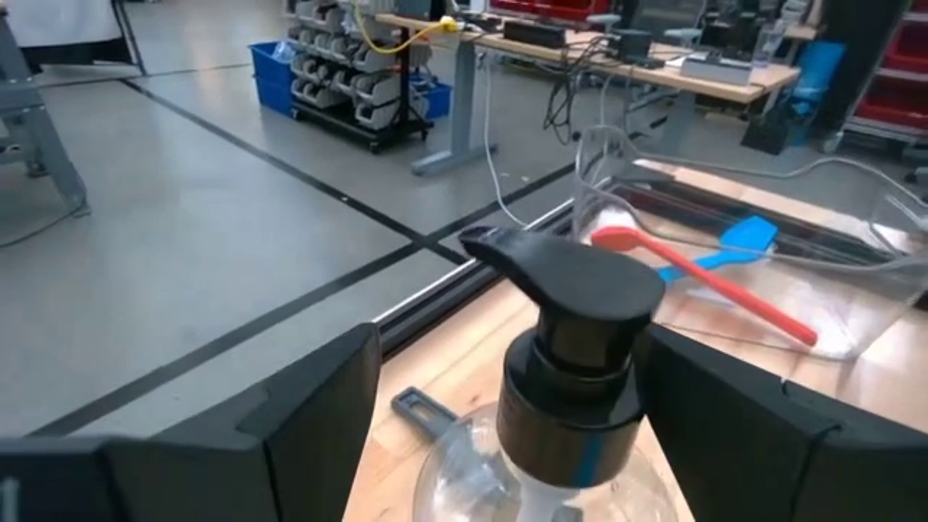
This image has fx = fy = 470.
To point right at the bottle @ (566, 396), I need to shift 1.0 centimeters to the right and 0.2 centimeters down.
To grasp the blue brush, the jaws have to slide right.
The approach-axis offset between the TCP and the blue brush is 31.9 centimeters.
